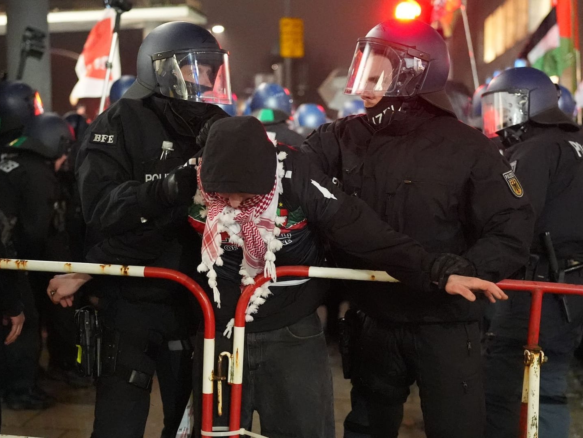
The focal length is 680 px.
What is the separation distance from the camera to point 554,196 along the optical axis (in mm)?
3709

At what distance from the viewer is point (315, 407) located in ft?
8.59

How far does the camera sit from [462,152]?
2.83 metres

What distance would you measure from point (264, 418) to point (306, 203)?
861 mm

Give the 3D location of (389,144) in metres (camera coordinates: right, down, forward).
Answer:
(0.42, -0.32, 2.94)

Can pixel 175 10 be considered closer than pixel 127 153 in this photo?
No

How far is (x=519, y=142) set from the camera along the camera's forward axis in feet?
12.7

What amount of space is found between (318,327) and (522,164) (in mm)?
1627

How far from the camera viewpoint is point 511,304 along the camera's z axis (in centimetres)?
364

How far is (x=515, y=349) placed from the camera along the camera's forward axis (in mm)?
3603

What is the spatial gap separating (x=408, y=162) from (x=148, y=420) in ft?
8.66

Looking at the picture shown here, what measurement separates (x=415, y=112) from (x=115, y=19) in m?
4.45

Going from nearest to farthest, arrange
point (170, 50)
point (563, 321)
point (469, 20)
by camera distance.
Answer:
point (170, 50) → point (563, 321) → point (469, 20)

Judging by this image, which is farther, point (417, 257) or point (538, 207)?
point (538, 207)

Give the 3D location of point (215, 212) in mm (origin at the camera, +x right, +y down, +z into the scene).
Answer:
(-263, -22, 2394)

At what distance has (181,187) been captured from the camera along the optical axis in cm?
244

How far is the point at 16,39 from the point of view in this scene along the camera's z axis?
829cm

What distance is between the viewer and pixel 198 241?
9.76 feet

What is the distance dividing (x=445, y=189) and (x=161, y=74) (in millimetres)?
1310

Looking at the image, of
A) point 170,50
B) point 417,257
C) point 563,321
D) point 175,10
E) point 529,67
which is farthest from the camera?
point 175,10

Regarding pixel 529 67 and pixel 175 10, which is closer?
pixel 529 67

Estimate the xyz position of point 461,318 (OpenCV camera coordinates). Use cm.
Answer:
(71, 41, 282)

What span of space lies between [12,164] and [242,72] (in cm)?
3885
